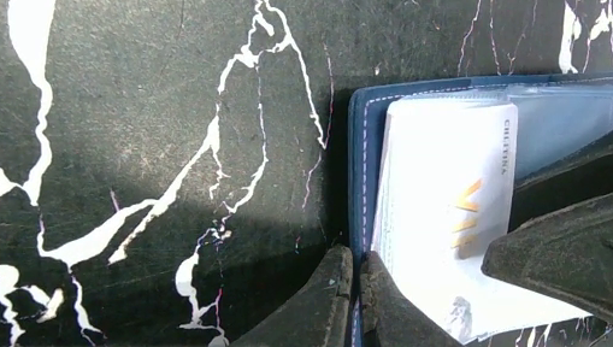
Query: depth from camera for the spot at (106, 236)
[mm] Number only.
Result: 108
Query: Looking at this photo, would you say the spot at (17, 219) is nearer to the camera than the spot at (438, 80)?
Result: yes
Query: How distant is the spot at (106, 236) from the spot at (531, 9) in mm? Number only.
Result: 164
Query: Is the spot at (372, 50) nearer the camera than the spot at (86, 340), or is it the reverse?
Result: spot at (86, 340)
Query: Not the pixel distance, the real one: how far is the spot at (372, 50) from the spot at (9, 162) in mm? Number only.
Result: 89
